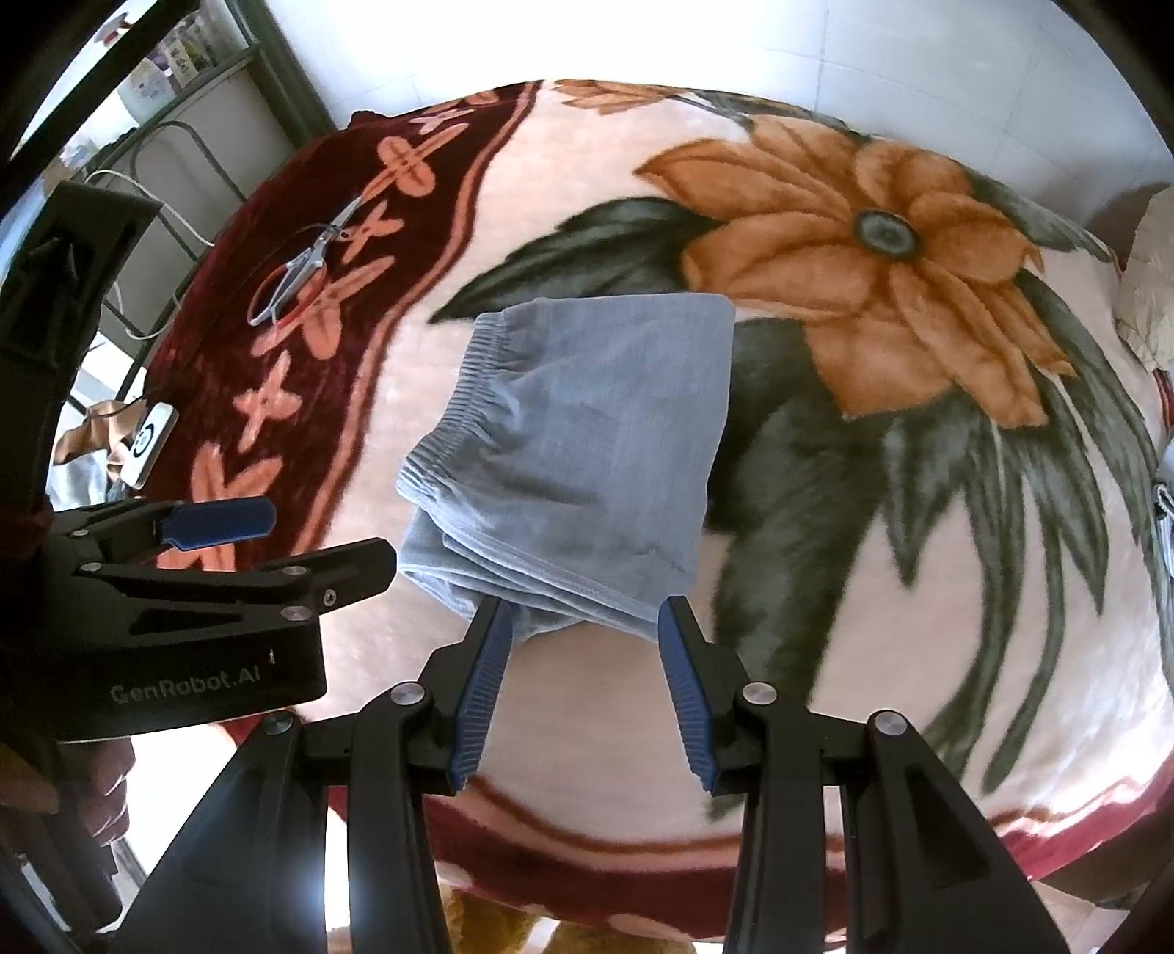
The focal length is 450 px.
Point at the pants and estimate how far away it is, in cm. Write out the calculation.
Location: (580, 441)
Opposite edges: (408, 454), (707, 477)
Apparent size = √((707 − 408)² + (477 − 454)²) = 300 px
True size ≈ 15.4 cm
Depth = focal length × true size / apparent size = 450 × 15.4 / 300 = 23.1 cm
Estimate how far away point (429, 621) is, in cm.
24.6
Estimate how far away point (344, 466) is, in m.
0.299
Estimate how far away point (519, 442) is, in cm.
24.4
